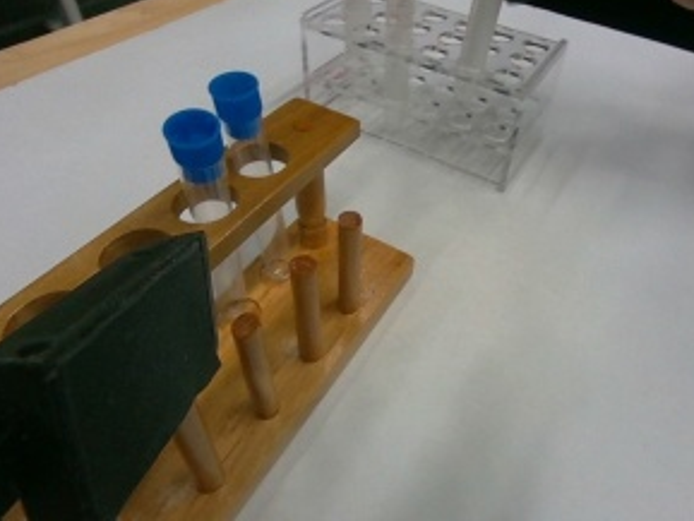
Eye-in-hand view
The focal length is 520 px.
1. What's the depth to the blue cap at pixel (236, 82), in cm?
17.4 cm, roughly.
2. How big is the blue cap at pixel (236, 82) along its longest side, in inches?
Roughly 0.9 in.
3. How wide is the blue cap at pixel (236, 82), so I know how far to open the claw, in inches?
Around 0.6 in across.
